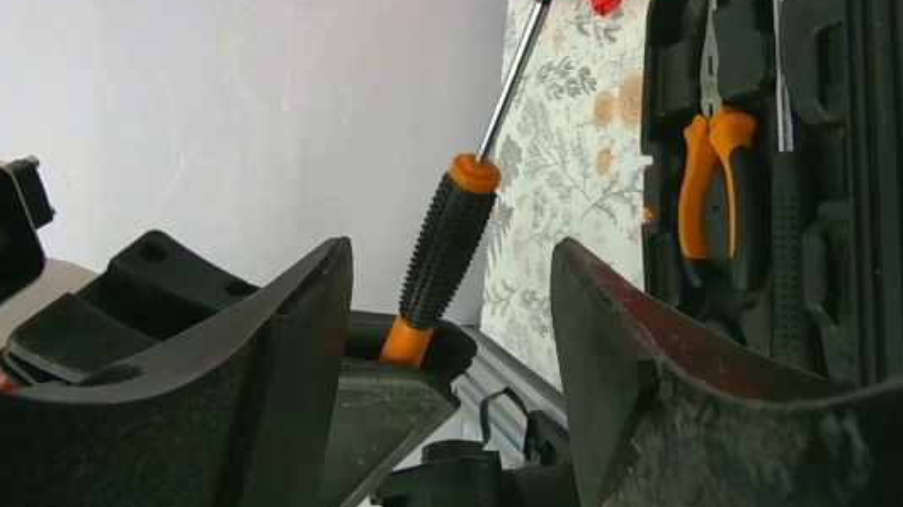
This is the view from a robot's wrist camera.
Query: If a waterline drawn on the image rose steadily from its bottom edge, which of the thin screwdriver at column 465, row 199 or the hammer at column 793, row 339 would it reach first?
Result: The hammer
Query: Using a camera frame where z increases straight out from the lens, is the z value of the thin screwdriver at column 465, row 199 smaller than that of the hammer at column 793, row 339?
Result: Yes
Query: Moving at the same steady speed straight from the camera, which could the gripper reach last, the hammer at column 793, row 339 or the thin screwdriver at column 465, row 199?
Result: The hammer
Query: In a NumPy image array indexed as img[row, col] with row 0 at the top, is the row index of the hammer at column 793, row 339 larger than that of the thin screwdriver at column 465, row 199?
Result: Yes
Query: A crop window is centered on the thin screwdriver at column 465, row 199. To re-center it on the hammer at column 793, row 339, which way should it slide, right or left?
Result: Right
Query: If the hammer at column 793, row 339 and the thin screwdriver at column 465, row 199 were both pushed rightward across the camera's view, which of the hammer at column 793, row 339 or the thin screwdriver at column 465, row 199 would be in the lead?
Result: The hammer
